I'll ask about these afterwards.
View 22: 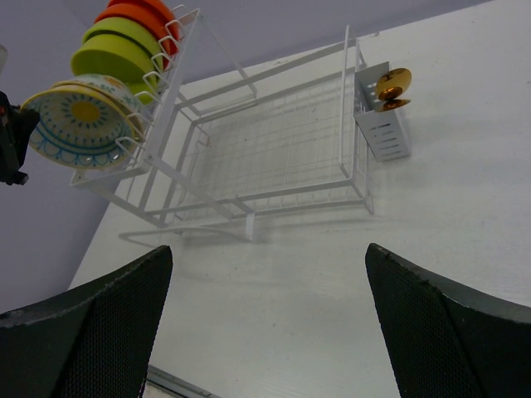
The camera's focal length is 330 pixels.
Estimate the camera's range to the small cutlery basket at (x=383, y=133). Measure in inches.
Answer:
17.5 inches
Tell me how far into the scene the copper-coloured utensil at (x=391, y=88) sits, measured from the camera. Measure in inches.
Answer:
13.6 inches
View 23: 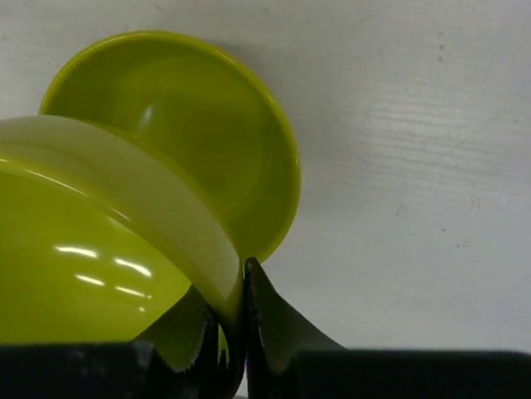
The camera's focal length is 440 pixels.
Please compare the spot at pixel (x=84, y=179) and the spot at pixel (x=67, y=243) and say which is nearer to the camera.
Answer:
The spot at pixel (x=84, y=179)
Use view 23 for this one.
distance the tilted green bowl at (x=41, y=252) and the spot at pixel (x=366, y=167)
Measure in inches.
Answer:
5.9 inches
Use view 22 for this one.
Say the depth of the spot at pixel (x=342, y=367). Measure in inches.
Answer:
15.7 inches
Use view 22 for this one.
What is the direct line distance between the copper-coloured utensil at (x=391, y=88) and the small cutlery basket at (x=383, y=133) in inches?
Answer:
4.1 inches
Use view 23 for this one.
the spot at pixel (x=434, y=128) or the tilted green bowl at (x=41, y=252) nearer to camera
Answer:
The tilted green bowl at (x=41, y=252)
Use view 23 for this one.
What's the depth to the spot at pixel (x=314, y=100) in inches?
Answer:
8.2 inches
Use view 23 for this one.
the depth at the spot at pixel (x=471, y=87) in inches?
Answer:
7.7 inches
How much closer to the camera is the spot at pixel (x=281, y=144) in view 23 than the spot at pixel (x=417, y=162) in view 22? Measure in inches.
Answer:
11.1 inches
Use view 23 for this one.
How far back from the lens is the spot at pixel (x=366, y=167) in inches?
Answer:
8.6 inches
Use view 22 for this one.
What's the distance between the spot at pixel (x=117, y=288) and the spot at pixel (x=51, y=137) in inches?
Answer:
15.9 inches
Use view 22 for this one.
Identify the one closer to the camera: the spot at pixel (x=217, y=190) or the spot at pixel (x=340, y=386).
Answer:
The spot at pixel (x=340, y=386)
